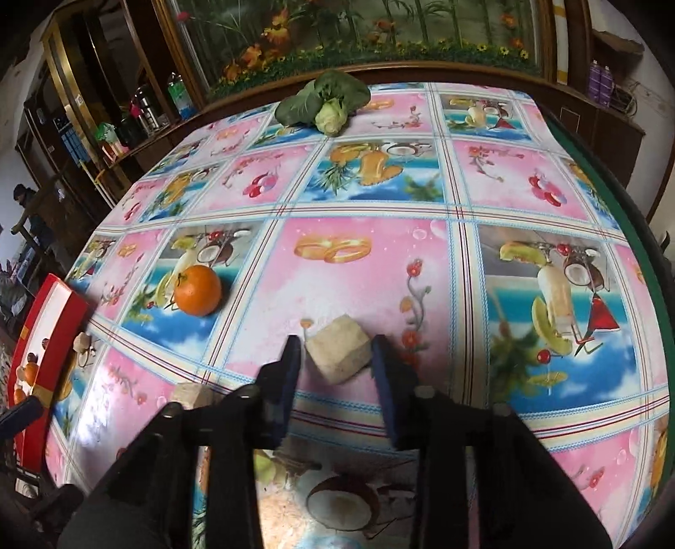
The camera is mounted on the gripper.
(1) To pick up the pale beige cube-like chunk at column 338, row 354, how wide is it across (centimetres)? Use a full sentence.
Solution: Measured across, the pale beige cube-like chunk at column 338, row 354 comes to 2.7 cm.
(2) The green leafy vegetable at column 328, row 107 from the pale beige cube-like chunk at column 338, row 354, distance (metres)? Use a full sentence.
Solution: The green leafy vegetable at column 328, row 107 and the pale beige cube-like chunk at column 338, row 354 sit about 0.305 m from each other.
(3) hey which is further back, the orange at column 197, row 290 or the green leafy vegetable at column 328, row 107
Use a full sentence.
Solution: Looking at the orange at column 197, row 290 and the green leafy vegetable at column 328, row 107, the one further back is the green leafy vegetable.
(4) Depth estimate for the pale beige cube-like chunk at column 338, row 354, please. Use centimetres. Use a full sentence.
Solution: From where the picture was taken, the pale beige cube-like chunk at column 338, row 354 is about 11.0 cm away.
